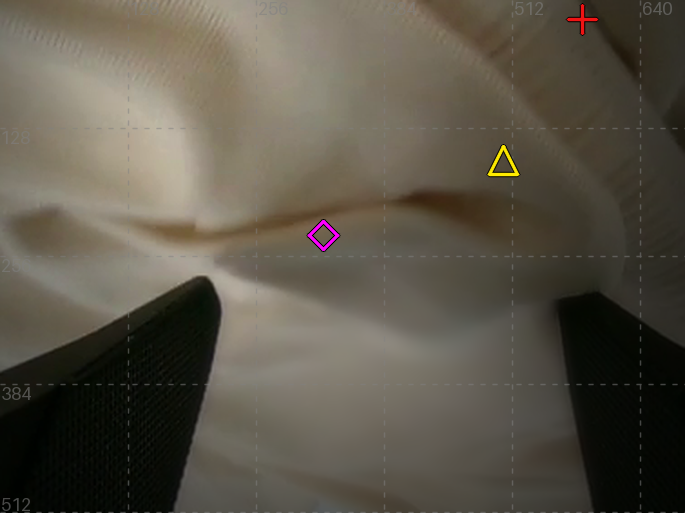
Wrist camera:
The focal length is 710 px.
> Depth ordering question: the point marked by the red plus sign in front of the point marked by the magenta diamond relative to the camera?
yes
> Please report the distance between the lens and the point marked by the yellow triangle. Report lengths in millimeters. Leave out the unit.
125
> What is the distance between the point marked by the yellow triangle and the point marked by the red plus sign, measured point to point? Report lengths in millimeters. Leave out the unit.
28
